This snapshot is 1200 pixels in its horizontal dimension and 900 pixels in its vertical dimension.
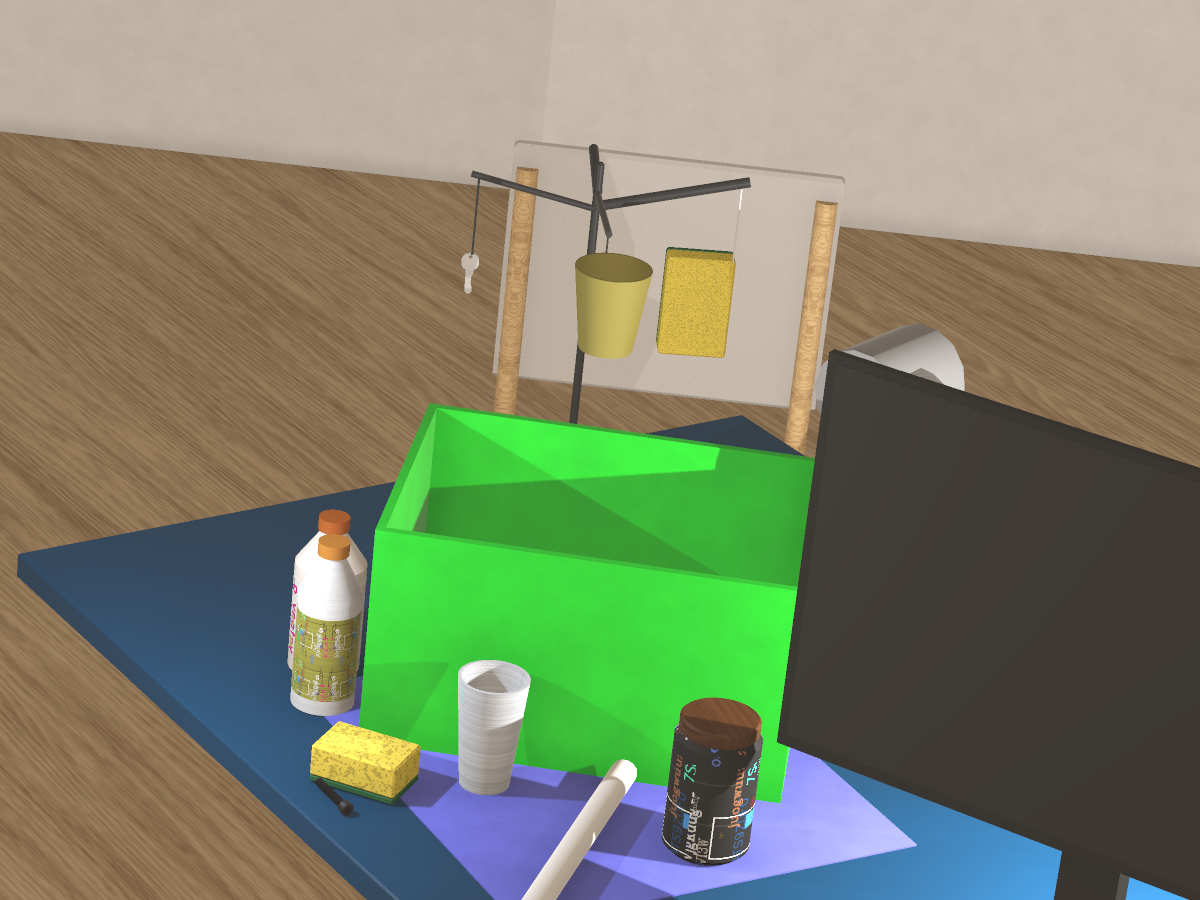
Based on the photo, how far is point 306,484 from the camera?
5742mm

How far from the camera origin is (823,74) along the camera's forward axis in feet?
22.567

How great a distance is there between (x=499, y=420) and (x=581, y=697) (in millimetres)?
348

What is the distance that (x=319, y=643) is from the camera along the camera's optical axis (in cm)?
352.1

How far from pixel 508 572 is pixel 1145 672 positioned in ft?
2.070

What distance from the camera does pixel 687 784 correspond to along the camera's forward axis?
3338mm

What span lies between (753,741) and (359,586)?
0.433 metres

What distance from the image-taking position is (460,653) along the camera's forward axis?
346.5 cm

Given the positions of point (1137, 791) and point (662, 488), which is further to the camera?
point (662, 488)

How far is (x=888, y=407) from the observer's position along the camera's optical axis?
3153mm

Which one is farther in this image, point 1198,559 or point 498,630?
point 498,630

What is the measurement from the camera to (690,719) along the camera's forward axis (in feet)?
10.938

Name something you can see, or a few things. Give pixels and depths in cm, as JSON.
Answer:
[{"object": "bottle", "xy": [327, 632], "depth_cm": 351.5}, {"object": "sponge", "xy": [365, 762], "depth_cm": 340.6}]

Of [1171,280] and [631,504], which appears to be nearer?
[631,504]

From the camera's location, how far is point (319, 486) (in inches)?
225.97

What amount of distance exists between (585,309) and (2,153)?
3.370m

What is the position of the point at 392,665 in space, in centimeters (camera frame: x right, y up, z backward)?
(-19.3, -20.0, -347.9)

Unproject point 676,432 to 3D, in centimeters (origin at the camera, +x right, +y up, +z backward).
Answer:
(8.7, 2.0, -424.1)
